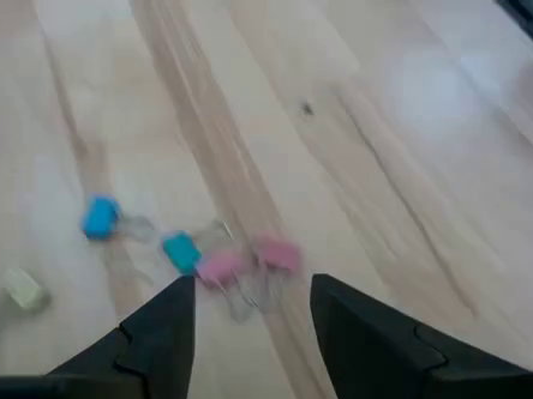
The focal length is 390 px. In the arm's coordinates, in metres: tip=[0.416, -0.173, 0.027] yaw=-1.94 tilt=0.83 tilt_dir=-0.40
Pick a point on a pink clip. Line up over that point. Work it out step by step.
Pink clip: at (276, 252)
Going straight down, the gripper lands at: (240, 316)
Offset right in the image ≈ 0.014 m
Offset up in the image ≈ 0.025 m
Image right, in the arm's axes = (cos(yaw), sin(yaw)) = (cos(-1.94), sin(-1.94)) = (-0.361, -0.933)
Image up, in the arm's axes = (-sin(yaw), cos(yaw)) = (0.933, -0.361)
Move = offset right * image right + offset up * image up = 0.014 * (-0.361, -0.933) + 0.025 * (0.933, -0.361) = (0.018, -0.022) m
Target = tip + move = (0.416, -0.173) + (0.018, -0.022) = (0.434, -0.195) m
Length of the move = sqrt(0.018^2 + (-0.022)^2) = 0.028 m
Lined up before moving (within 0.02 m)? 0.028 >= 0.02, so no
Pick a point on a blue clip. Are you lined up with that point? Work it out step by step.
Blue clip: at (103, 213)
Going straight down, the gripper lands at: (240, 316)
Offset right in the image ≈ -0.052 m
Offset up in the image ≈ 0.039 m
Image right, in the arm's axes = (cos(yaw), sin(yaw)) = (cos(-1.94), sin(-1.94)) = (-0.361, -0.933)
Image up, in the arm's axes = (-sin(yaw), cos(yaw)) = (0.933, -0.361)
Move = offset right * image right + offset up * image up = -0.052 * (-0.361, -0.933) + 0.039 * (0.933, -0.361) = (0.055, 0.034) m
Target = tip + move = (0.416, -0.173) + (0.055, 0.034) = (0.471, -0.139) m
Length of the move = sqrt(0.055^2 + 0.034^2) = 0.065 m
Lined up (within 0.02 m)? 0.065 >= 0.02, so no
